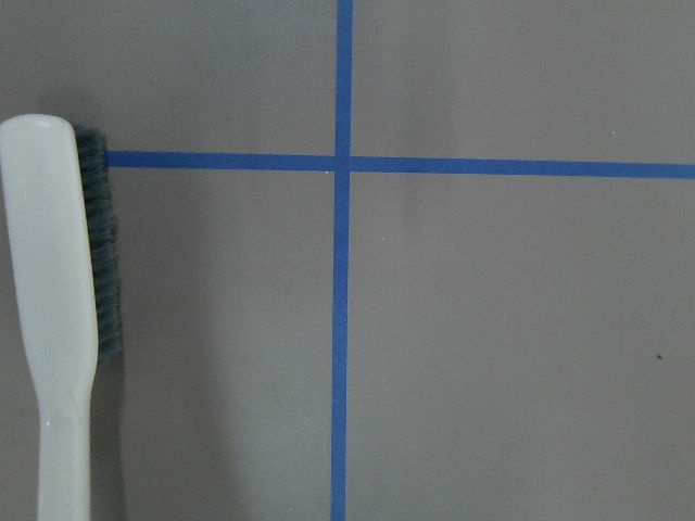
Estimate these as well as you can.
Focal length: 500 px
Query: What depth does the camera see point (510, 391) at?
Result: Roughly 13.9 in.
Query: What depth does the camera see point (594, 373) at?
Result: Roughly 14.1 in.
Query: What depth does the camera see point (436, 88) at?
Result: Roughly 13.0 in.
